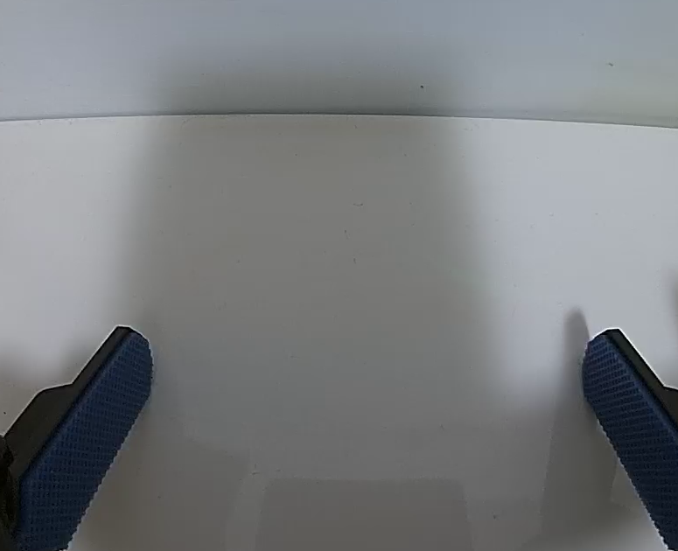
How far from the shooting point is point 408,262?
150mm

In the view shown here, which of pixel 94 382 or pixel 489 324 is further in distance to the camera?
pixel 489 324

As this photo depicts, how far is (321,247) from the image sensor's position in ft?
0.501

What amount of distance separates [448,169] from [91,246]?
4.43 inches

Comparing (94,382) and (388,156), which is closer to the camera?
(94,382)

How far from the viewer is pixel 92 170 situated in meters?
0.161

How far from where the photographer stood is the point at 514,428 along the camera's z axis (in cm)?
13.2

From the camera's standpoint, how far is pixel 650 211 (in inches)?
6.07

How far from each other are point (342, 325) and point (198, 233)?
0.050m

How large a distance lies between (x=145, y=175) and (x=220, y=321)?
0.179 feet

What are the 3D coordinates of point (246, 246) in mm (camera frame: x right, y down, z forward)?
(-27, -8, 153)

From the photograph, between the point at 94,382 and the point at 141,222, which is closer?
the point at 94,382

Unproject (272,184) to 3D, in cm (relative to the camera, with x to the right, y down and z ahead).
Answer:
(-2.0, -2.7, 16.0)

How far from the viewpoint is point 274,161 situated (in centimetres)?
16.3

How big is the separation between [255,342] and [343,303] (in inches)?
1.02

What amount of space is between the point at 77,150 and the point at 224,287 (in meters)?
0.074

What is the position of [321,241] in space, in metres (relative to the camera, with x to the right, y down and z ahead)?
(-0.005, -0.010, 0.153)

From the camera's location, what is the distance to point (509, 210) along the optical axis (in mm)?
155

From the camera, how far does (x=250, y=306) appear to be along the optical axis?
146 mm

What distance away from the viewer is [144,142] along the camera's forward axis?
16.6 cm

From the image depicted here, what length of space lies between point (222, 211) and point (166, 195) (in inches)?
0.75
